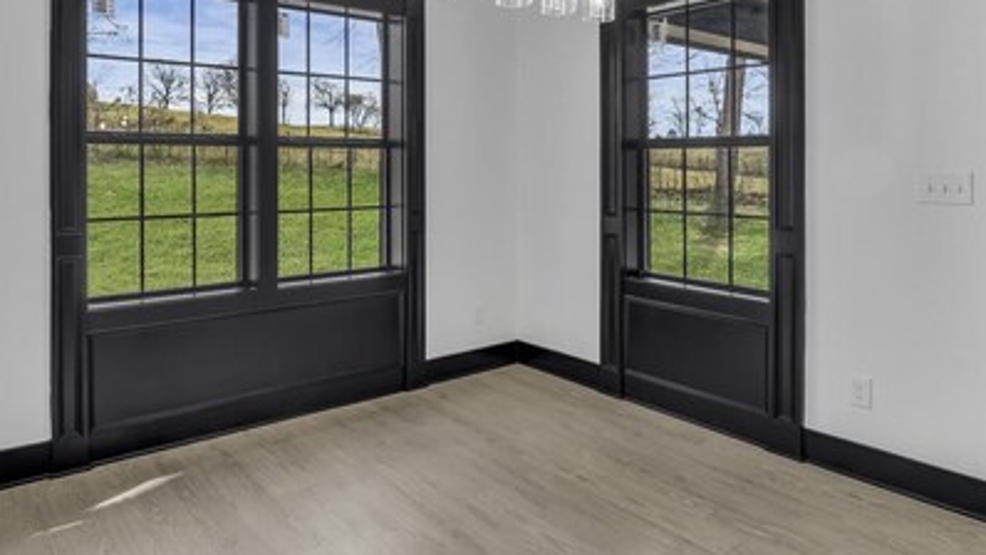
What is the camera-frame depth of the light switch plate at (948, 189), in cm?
268.8
